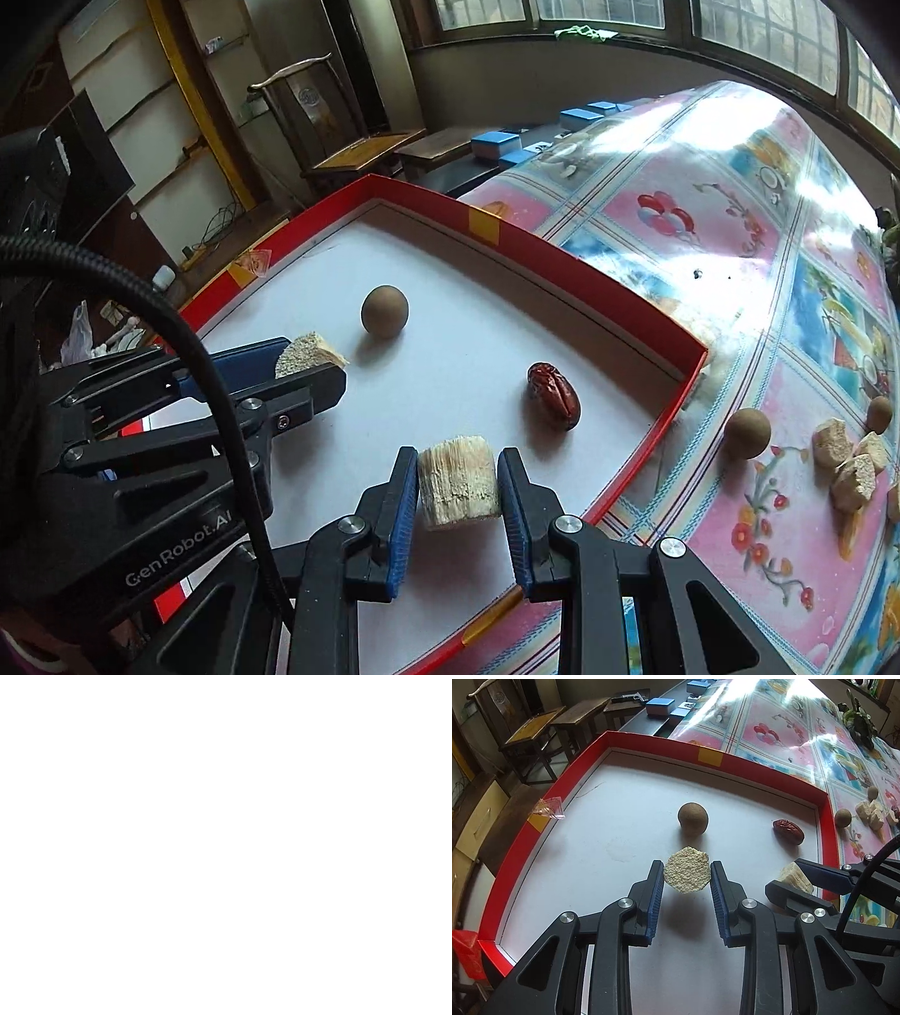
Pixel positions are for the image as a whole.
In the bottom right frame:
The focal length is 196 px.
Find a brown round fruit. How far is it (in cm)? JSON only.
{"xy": [692, 818], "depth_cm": 14.8}
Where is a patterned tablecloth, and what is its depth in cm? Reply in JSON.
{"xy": [784, 718], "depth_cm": 28.2}
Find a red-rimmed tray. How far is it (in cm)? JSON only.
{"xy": [765, 769], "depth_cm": 18.2}
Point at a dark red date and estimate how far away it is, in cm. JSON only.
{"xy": [789, 831], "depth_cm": 15.7}
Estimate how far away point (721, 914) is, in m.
0.081
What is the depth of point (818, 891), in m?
0.136
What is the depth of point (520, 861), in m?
0.123
